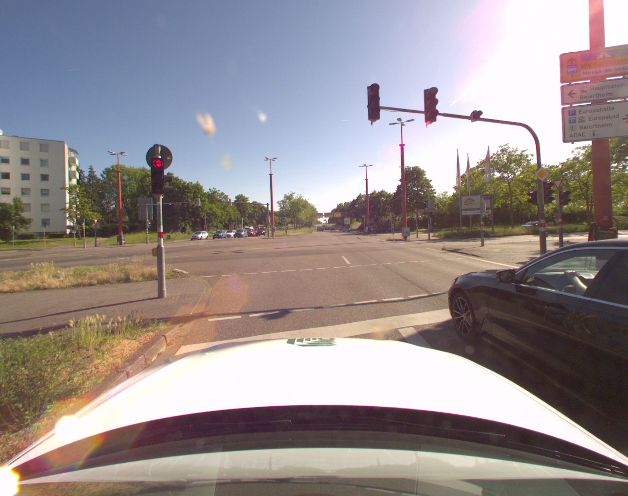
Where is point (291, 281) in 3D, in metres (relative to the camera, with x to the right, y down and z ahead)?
(-0.67, 0.94, 8.68)

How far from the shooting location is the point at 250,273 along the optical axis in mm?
10405

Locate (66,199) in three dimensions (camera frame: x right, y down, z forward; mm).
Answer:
(-49069, -9496, 57124)

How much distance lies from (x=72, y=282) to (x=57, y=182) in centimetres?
6314

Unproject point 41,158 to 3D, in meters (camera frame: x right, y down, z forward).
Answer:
(-50.85, -16.54, 52.97)

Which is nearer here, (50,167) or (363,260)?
(363,260)

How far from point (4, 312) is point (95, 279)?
129 inches

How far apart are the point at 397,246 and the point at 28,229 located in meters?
66.1

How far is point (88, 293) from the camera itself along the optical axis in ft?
24.7

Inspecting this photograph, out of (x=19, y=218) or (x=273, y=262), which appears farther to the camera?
(x=19, y=218)

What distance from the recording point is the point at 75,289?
8349mm

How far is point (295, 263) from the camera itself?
41.7ft

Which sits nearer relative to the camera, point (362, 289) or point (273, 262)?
point (362, 289)

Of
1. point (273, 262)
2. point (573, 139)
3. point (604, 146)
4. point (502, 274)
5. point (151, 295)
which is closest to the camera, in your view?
point (502, 274)

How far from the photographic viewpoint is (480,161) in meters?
38.0

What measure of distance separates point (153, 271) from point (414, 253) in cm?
1262

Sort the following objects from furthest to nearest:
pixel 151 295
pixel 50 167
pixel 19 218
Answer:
1. pixel 50 167
2. pixel 19 218
3. pixel 151 295

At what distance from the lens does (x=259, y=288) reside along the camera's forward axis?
26.1 feet

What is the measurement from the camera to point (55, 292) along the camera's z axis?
25.9 ft

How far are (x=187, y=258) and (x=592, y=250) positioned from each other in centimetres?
1609

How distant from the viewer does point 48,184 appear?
53.7 m

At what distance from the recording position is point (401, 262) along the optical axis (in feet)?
41.7

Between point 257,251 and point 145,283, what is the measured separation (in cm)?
1077
